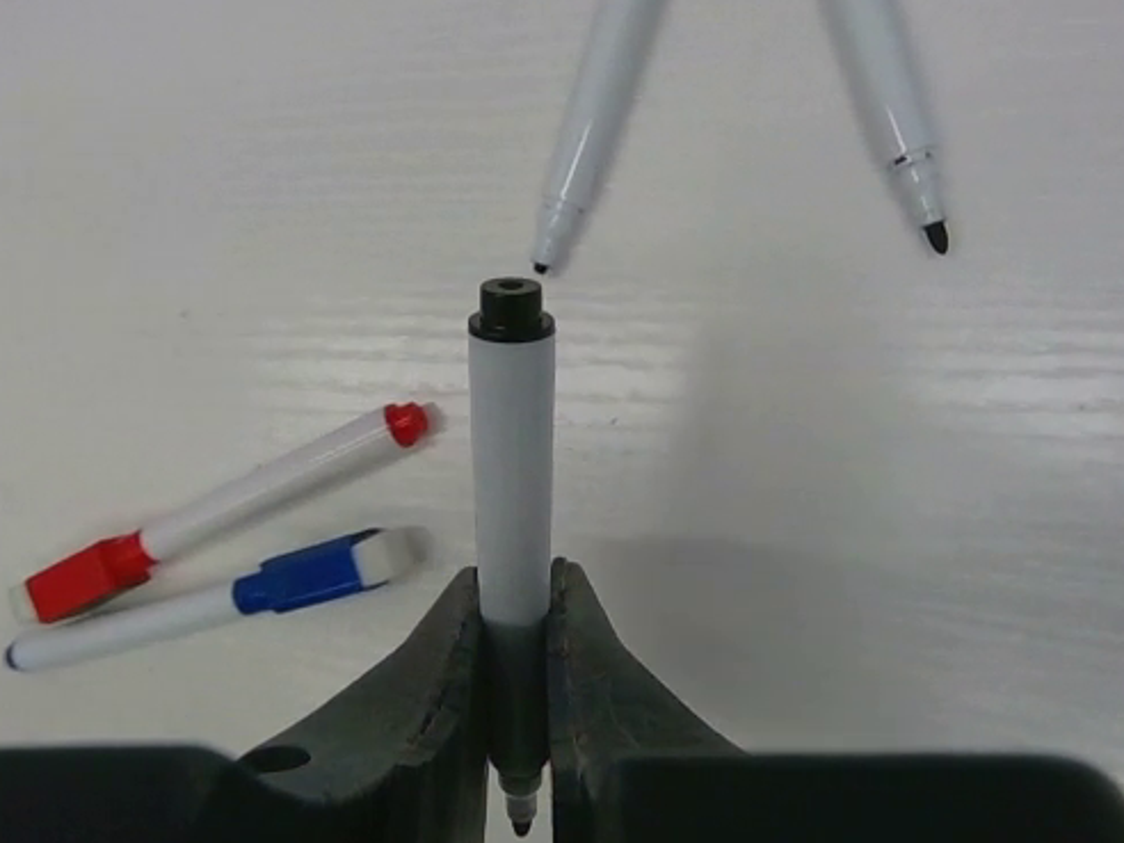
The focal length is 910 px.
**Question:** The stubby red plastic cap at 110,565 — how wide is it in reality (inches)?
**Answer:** About 0.5 inches, judging by the image.

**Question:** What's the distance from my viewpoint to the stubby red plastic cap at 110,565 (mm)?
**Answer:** Roughly 200 millimetres.

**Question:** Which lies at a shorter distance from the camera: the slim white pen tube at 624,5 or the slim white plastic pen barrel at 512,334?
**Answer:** The slim white plastic pen barrel is closest.

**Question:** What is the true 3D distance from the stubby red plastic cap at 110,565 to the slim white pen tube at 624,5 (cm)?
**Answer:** About 15.9 centimetres apart.

